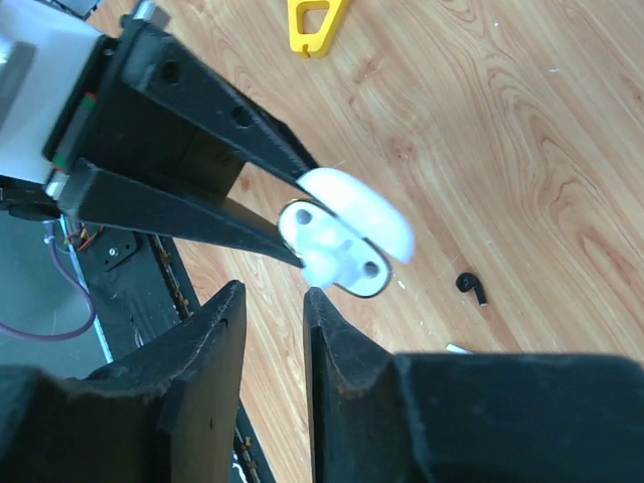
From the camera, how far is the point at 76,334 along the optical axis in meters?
0.538

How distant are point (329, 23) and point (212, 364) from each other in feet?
1.368

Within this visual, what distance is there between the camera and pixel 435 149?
0.401 meters

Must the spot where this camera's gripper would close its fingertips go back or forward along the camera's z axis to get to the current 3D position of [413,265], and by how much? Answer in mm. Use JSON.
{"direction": "forward", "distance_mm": 255}

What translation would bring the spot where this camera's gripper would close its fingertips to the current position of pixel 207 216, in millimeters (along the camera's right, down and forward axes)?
(-30, -27, 26)

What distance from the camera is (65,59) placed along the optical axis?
13.6 cm

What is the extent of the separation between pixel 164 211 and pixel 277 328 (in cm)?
30.2

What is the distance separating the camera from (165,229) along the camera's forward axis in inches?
6.64

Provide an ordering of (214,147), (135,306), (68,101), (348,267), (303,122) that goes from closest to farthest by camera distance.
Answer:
(68,101), (348,267), (214,147), (303,122), (135,306)

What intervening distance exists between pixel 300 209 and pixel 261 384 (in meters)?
0.321

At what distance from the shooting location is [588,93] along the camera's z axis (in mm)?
360

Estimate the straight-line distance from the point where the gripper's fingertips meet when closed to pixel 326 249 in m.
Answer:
0.038

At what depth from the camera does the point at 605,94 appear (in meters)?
0.356

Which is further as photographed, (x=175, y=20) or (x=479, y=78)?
(x=175, y=20)

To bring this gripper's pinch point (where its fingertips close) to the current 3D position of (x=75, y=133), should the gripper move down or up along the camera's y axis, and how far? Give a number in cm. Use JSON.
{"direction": "up", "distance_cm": 5.5}

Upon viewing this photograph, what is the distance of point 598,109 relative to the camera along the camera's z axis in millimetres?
357

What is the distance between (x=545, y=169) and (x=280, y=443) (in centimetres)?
35.8

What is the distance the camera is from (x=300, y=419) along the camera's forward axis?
1.427ft

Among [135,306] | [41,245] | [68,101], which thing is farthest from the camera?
[41,245]

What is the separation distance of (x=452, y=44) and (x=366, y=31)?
0.085 meters

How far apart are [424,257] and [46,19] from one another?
0.336 metres

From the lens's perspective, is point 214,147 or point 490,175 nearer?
point 214,147

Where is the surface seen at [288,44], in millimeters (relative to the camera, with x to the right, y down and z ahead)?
(-37, -211, 460)

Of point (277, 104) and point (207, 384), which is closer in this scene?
point (207, 384)

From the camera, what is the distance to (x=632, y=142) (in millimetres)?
348

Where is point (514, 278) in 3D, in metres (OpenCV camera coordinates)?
(0.160, 0.031, 0.373)

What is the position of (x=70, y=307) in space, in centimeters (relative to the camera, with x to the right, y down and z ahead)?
(-34.0, 8.9, 55.9)
